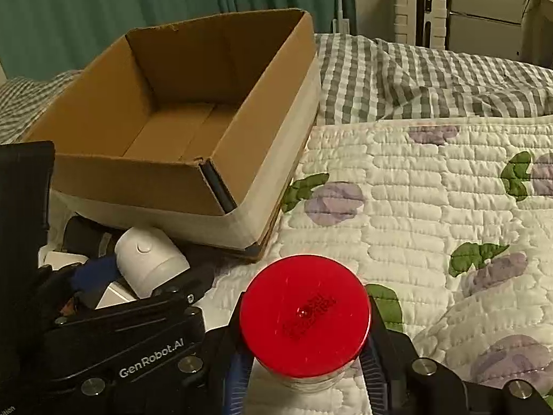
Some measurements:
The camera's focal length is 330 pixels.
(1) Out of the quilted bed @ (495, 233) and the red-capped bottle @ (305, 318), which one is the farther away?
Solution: the quilted bed
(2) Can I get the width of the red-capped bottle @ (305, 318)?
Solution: about 3.6 centimetres
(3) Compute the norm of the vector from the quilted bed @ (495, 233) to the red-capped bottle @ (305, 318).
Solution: about 19.8 centimetres
